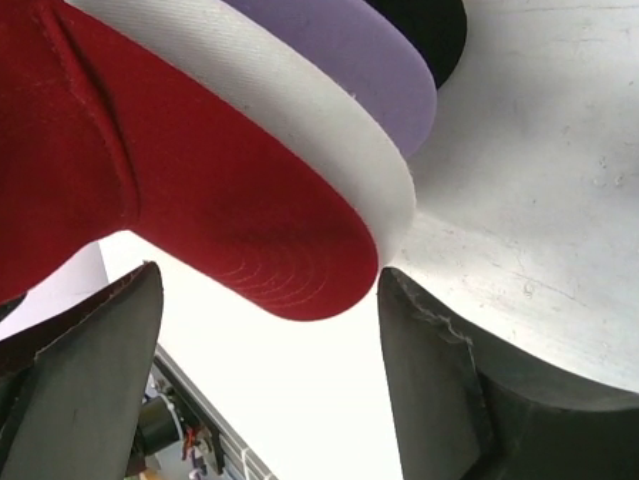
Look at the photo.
<question>How far away from the viewer does the spot at x=205, y=316 sit?</question>
<answer>Approx. 53.9 cm</answer>
<question>Would the spot at x=63, y=130 be farther from the viewpoint than the spot at x=27, y=346? Yes or no?</question>
<answer>Yes</answer>
<question>Based on this photo, what's the distance between the spot at x=333, y=46 and the spot at x=9, y=369?</question>
<answer>Approx. 10.4 cm</answer>
<question>I need to know: is the spot at x=339, y=151 nearer the camera than the spot at x=619, y=121 is? Yes or no?</question>
<answer>Yes</answer>
<question>Depth ordering question: the spot at x=333, y=46 in front of the spot at x=9, y=369 relative to the camera? Yes or no?</question>
<answer>No</answer>
<question>Kindly provide the distance between the spot at x=619, y=121 and the spot at x=205, y=316.</question>
<answer>Approx. 43.7 cm</answer>
<question>Estimate the real-world distance between the spot at x=63, y=130 and the spot at x=27, y=346.</question>
<answer>Approx. 5.3 cm</answer>
